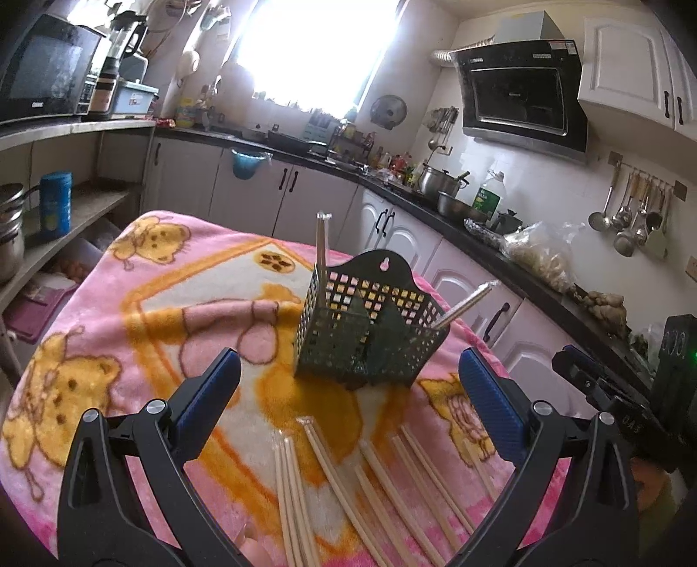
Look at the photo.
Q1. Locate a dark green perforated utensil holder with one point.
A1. (x=370, y=332)

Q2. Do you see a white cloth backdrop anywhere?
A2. No.

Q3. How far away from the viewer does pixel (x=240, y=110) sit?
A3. 151.8 centimetres.

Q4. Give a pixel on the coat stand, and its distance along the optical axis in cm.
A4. I don't see the coat stand anywhere in the frame.

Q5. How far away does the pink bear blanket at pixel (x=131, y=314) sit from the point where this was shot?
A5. The depth is 26.0 centimetres.

